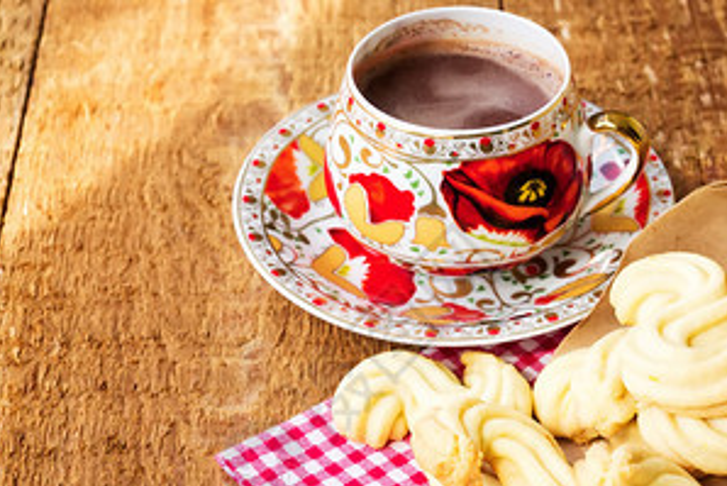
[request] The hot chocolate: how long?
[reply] 0.069 m.
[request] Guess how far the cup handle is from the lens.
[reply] 0.668 m.
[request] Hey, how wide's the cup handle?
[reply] 0.021 m.
